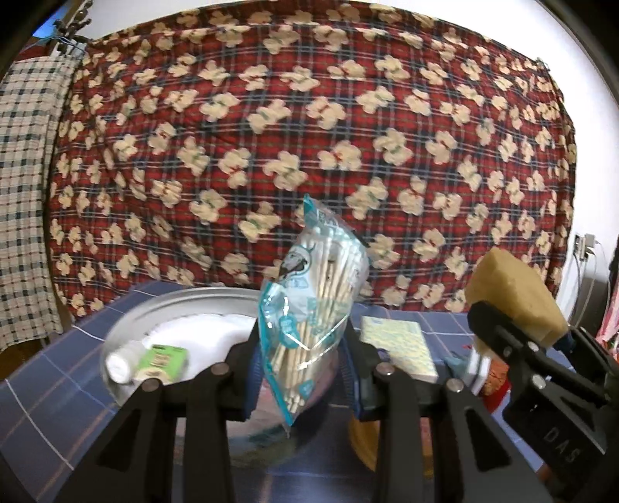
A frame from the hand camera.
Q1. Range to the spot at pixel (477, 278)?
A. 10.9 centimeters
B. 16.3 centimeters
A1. A

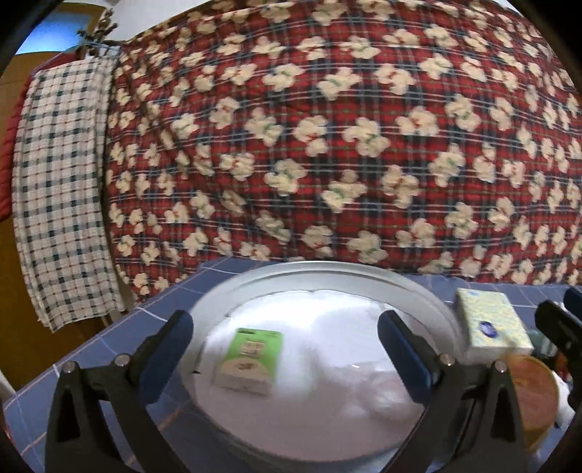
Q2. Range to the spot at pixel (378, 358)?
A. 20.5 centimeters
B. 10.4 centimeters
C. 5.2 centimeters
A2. A

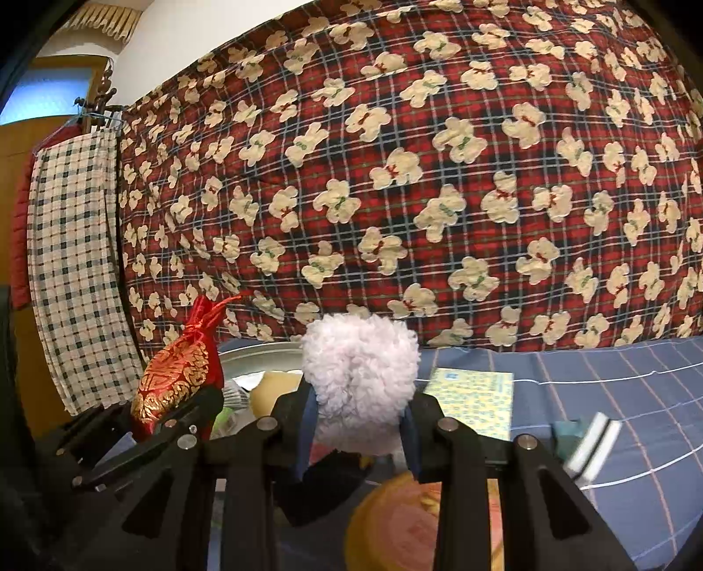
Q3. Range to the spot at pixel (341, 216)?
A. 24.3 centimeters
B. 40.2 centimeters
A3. B

